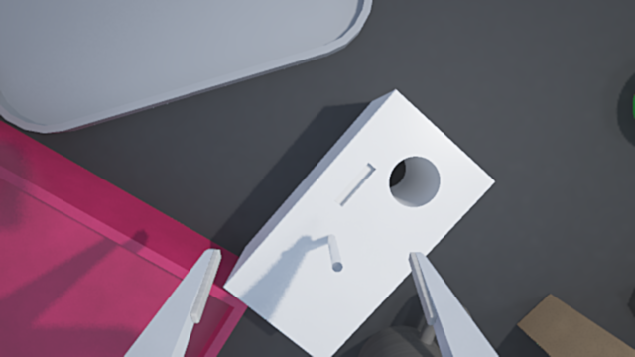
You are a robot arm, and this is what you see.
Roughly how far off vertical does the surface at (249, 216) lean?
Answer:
90°.
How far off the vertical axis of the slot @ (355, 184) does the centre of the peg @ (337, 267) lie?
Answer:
3.3 cm.
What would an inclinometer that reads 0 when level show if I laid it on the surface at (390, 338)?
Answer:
85°.
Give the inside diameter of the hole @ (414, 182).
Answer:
2.9 cm.
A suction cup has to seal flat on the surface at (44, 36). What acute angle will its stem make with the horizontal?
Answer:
90°.
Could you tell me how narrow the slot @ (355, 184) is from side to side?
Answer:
0.6 cm.
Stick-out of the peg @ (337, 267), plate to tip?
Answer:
4.0 cm.
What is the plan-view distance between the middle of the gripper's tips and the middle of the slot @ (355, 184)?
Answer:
2.9 cm.
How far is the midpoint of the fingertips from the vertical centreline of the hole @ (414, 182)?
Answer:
6.0 cm.
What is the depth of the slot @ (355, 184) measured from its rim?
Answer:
0.5 cm.
